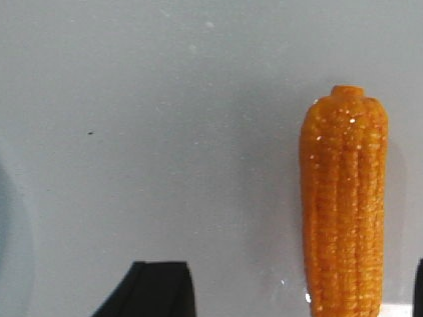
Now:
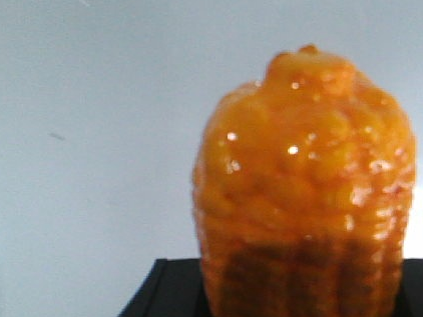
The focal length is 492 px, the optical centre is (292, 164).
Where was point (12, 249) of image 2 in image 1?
[49, 230]
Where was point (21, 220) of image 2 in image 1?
[57, 204]
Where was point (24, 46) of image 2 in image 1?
[61, 77]
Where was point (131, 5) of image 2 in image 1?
[131, 39]
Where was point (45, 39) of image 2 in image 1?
[75, 70]
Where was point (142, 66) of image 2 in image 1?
[140, 77]
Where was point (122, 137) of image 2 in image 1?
[129, 128]
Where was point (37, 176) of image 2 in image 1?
[69, 168]
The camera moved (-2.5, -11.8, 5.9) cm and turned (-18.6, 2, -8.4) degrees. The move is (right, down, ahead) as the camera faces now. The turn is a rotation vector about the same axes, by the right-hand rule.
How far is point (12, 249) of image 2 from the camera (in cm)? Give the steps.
Match in image 1: (49, 230)
Lens distortion: small
Corrected for the turn = (49, 230) rotated by (18.6, -2, 8.4) degrees = (26, 30)
Disparity in y = 30 - 249 = -219 px
Pixels from centre = 30 - 164 = -134 px
Depth = (focal length × move down - pixels from centre × move ahead) / disparity = (492 × (-11.8) - (-134) × 5.9) / (-219) = (-5805.6 - (-790.6)) / (-219) = -5015 / (-219) = 22.9 cm
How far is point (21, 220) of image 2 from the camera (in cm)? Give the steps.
Match in image 1: (57, 204)
Lens distortion: small
Corrected for the turn = (57, 204) rotated by (18.6, -2, 8.4) degrees = (34, 3)
Disparity in y = 3 - 220 = -217 px
Pixels from centre = 3 - 164 = -161 px
Depth = (focal length × move down - pixels from centre × move ahead) / disparity = (492 × (-11.8) - (-161) × 5.9) / (-217) = (-5805.6 - (-949.9)) / (-217) = -4855.7 / (-217) = 22.4 cm
